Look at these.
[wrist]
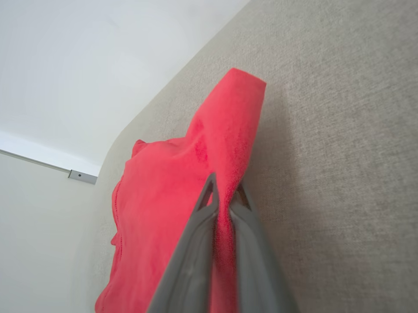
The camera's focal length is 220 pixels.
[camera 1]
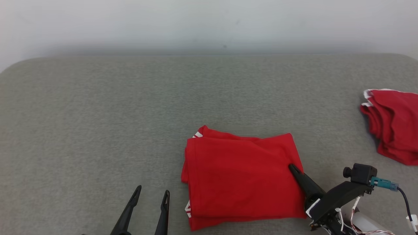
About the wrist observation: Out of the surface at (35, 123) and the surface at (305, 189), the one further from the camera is the surface at (35, 123).
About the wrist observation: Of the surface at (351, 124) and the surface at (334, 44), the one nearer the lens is the surface at (351, 124).
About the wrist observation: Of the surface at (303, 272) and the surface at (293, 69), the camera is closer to the surface at (303, 272).
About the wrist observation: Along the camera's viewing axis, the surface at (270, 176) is 13.2 cm out.
